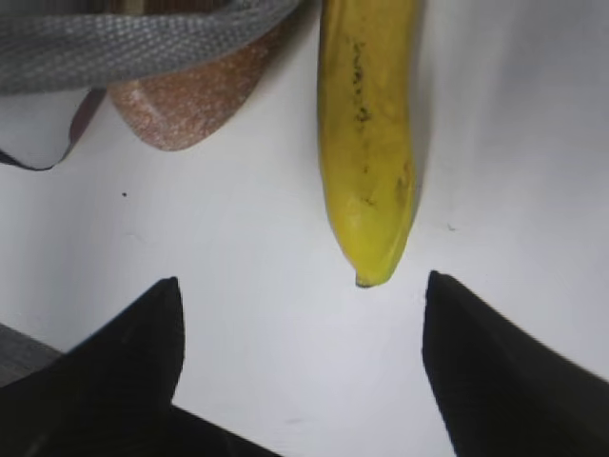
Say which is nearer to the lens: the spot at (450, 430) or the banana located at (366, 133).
The spot at (450, 430).

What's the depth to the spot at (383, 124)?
7 in.

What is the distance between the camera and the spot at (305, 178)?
9 in.

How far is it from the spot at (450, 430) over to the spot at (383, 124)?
4 in.

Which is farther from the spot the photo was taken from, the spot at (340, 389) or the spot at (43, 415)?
The spot at (340, 389).

